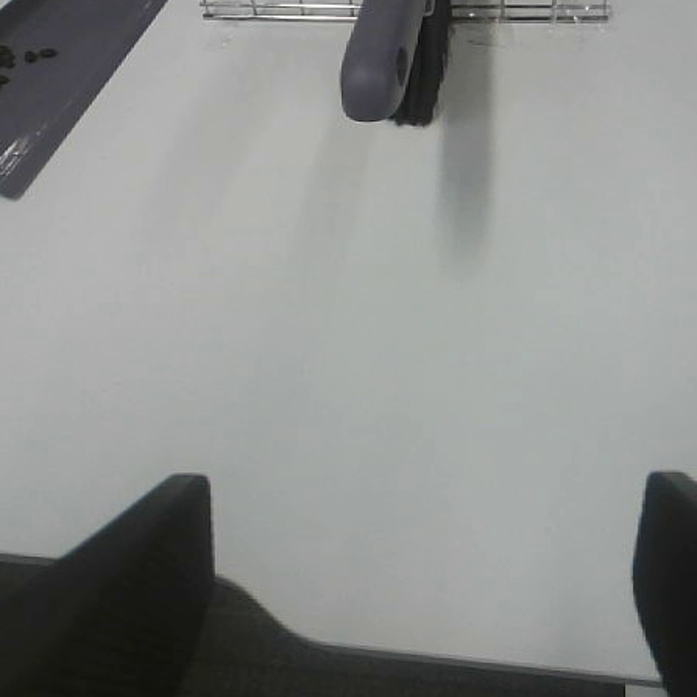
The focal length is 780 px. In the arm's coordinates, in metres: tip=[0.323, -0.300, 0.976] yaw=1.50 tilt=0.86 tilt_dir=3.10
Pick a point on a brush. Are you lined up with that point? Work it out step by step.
Brush: at (393, 41)
Where the gripper would land if it went straight down: (422, 673)
Gap right in the image ~ -0.012 m
Gap up in the image ~ 0.245 m
Image right, in the arm's axes = (cos(yaw), sin(yaw)) = (cos(1.50), sin(1.50)) = (0.071, 0.997)
Image up, in the arm's axes = (-sin(yaw), cos(yaw)) = (-0.997, 0.071)
Move = gap right * image right + gap up * image up = -0.012 * (0.071, 0.997) + 0.245 * (-0.997, 0.071) = (-0.245, 0.005) m
Target = tip + move = (0.323, -0.300) + (-0.245, 0.005) = (0.078, -0.295) m
Length of the move = sqrt((-0.245)**2 + 0.005**2) = 0.245 m
Lined up (within 0.02 m)? 0.245 >= 0.02, so no
